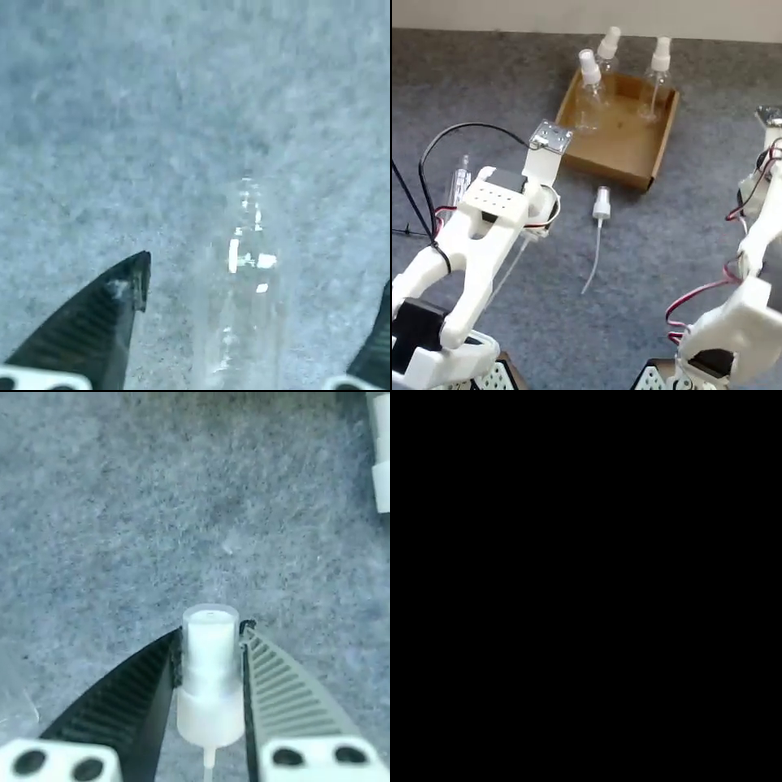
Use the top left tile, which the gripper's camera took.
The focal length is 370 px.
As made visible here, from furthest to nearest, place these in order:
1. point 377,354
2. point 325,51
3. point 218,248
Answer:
point 218,248 → point 325,51 → point 377,354

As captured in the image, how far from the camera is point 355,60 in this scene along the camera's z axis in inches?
5.63

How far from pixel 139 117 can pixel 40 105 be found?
0.130 feet

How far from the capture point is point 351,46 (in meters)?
0.141

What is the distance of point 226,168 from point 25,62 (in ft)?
0.291

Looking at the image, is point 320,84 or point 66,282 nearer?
point 320,84

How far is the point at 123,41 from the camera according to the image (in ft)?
0.452

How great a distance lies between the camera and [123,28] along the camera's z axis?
5.37 inches

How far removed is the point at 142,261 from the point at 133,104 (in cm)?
6.6

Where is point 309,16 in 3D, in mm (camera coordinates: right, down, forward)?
(42, -66, 138)

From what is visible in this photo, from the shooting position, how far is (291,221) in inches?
6.48

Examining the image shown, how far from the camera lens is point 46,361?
0.248 feet

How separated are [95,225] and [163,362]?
84 millimetres

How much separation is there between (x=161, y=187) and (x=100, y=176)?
2.6cm

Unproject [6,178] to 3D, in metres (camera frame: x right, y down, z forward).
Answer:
(-0.080, -0.007, 0.154)

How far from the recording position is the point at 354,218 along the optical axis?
165 millimetres

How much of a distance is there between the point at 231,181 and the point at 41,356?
0.102 m

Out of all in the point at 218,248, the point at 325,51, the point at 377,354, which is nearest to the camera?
the point at 377,354

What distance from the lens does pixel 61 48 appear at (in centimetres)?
13.8

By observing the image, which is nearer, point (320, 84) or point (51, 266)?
point (320, 84)

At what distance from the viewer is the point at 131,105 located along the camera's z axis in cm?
14.5

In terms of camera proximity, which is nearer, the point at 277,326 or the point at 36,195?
the point at 36,195

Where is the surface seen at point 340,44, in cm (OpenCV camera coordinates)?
(5.5, -5.7, 14.1)
